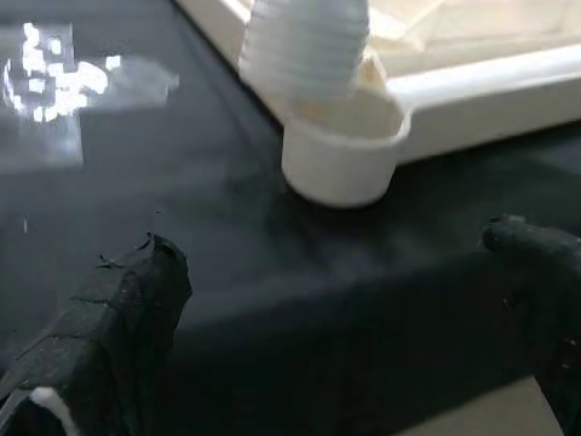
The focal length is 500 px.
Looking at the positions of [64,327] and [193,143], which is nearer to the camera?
[64,327]

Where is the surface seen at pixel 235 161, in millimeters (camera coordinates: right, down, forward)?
(-26, -27, 236)

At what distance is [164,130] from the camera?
24.8 cm

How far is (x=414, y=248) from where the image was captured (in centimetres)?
20.9

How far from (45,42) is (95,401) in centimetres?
28.8

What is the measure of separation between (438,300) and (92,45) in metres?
0.249

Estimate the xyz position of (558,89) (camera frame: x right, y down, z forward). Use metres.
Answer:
(0.160, -0.077, 0.284)

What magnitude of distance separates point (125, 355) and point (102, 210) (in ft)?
0.459

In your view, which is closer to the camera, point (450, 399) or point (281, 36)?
point (281, 36)

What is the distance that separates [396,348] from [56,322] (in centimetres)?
16.9

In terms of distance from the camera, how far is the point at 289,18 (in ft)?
0.549

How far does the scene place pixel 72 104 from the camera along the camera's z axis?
25.3 centimetres

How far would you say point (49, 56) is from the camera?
0.285 meters

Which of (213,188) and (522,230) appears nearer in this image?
(522,230)

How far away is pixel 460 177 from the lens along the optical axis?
0.810 ft

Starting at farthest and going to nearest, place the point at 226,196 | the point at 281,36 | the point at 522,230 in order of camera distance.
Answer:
the point at 226,196 → the point at 281,36 → the point at 522,230

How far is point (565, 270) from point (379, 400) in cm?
17.5

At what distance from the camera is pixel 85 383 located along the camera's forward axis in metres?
0.065

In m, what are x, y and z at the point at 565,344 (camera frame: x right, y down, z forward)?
(0.043, 0.020, 0.075)

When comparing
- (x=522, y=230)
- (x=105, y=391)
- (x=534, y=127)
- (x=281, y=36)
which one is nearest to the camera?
(x=105, y=391)

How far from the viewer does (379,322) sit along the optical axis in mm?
204

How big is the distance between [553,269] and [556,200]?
19.0 cm

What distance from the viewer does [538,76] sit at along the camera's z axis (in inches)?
10.79
